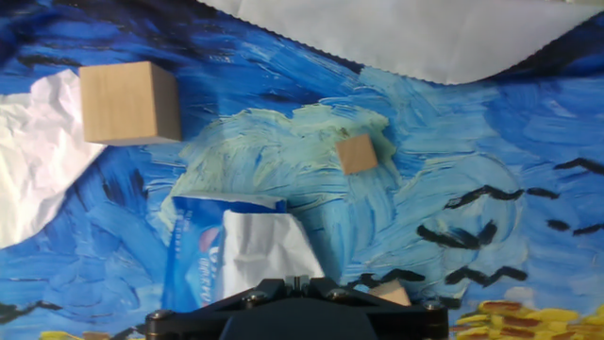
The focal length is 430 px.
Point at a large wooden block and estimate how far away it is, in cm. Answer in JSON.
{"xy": [129, 102], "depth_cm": 33.9}
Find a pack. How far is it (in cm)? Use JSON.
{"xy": [192, 260], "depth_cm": 34.4}
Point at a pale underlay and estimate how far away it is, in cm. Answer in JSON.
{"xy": [414, 38], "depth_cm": 38.6}
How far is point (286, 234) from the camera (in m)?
0.360
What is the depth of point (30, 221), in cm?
39.5
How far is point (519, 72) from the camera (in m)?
0.383
